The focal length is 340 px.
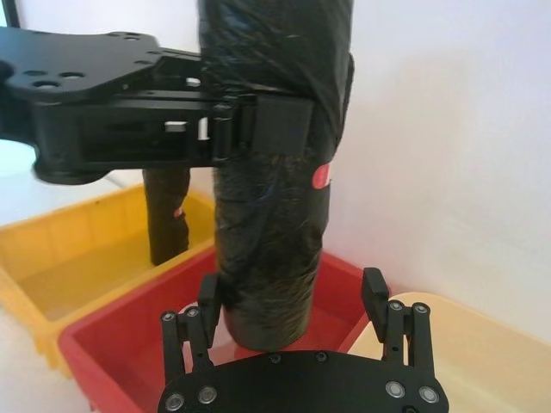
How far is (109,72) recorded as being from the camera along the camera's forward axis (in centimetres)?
9.9

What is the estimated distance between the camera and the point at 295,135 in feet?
0.370

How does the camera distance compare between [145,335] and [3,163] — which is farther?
[3,163]

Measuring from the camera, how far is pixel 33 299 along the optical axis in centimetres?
35.9

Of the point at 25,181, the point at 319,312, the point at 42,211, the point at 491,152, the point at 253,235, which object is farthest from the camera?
the point at 25,181

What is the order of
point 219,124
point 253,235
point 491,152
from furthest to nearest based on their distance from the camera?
point 491,152, point 253,235, point 219,124

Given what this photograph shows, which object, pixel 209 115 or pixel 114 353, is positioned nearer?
pixel 209 115

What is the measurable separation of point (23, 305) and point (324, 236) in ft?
0.938

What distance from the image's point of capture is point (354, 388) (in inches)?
3.97

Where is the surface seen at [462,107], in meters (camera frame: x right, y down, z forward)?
(0.149, -0.079, 0.270)

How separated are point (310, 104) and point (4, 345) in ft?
1.223

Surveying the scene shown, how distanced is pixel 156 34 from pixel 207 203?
23.3cm

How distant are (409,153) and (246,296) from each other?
221 millimetres

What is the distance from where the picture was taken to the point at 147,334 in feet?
1.033

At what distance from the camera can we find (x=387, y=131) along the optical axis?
1.016 feet

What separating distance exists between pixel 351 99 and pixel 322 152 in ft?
0.727

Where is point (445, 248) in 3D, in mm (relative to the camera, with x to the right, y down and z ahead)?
(157, 39, 313)

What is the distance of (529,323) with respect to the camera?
0.291 m

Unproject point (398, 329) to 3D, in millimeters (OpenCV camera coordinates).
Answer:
(50, 51, 139)

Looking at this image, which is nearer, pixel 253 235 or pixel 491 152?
pixel 253 235

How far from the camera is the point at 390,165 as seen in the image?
1.043 ft

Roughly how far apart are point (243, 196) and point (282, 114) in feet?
0.111

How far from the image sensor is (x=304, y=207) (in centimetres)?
12.8
